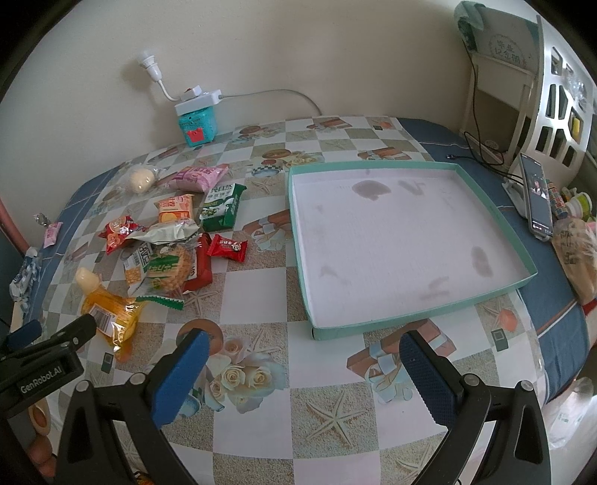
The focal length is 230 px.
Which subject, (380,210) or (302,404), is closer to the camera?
(302,404)

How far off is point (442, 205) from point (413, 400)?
26.4 centimetres

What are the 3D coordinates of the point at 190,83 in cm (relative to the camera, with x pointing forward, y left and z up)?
(39.2, 28.0, 45.0)

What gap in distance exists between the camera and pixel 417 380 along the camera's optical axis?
82 millimetres

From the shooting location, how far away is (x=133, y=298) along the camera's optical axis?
0.198 m

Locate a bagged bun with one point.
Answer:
(575, 254)

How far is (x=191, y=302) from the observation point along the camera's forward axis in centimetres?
22.5

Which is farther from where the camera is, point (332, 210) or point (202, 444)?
point (332, 210)

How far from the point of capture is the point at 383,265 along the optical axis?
0.762 ft

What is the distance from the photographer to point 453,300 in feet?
0.658

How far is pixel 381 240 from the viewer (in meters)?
0.252

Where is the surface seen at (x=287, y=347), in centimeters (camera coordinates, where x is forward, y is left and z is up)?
(19.2, 1.4, -7.4)

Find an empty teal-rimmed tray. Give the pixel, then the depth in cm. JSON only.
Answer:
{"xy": [485, 295], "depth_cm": 17.3}

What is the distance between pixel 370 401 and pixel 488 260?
0.226 m

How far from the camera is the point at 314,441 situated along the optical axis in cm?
13.9

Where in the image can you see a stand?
(515, 194)

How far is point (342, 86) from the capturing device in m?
0.452

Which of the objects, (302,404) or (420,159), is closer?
(302,404)

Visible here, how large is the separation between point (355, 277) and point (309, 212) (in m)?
0.107

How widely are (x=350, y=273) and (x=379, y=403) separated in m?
0.129
